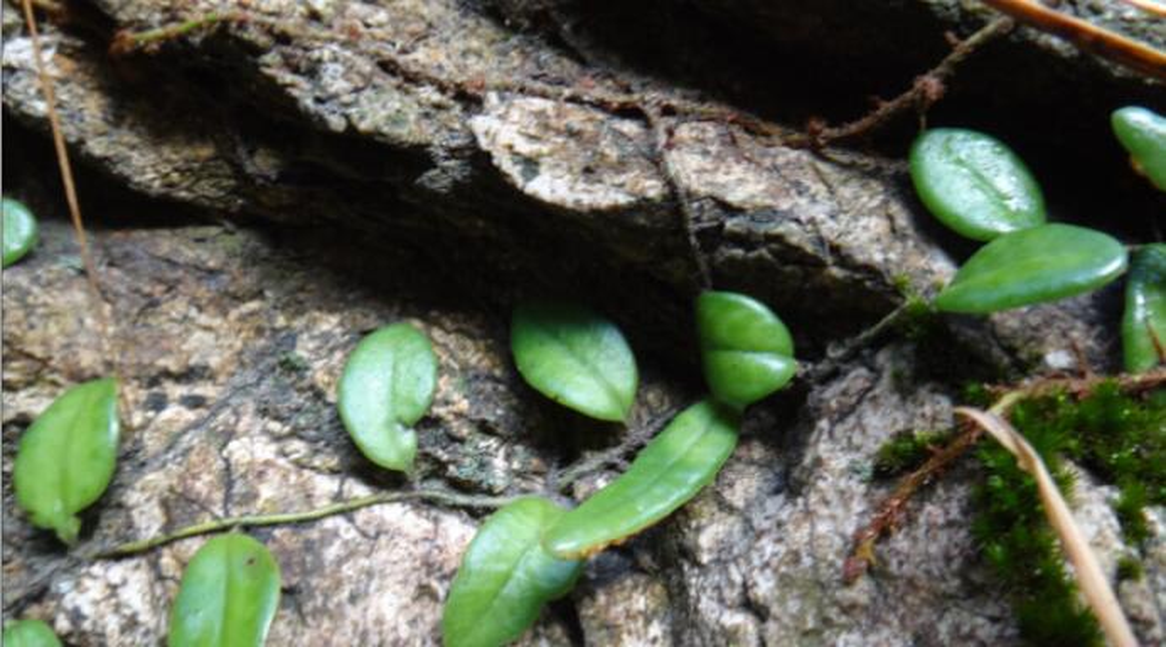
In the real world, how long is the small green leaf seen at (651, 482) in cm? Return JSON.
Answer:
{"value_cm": 3.1}
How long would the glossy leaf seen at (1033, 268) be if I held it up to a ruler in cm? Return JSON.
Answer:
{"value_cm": 2.4}
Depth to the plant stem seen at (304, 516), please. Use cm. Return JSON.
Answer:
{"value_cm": 18.9}
